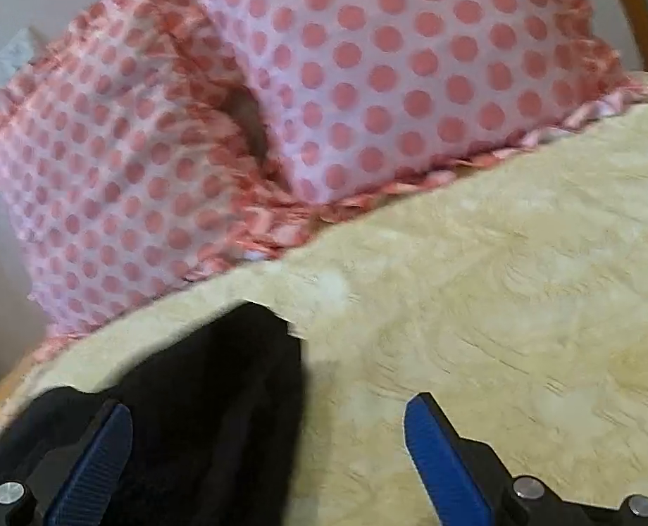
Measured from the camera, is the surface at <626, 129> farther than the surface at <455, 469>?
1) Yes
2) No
1)
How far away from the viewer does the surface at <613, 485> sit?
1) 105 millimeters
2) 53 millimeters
1)
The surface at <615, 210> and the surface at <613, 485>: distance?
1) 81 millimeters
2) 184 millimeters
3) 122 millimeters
2)
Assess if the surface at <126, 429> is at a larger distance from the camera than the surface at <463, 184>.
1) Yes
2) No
2)
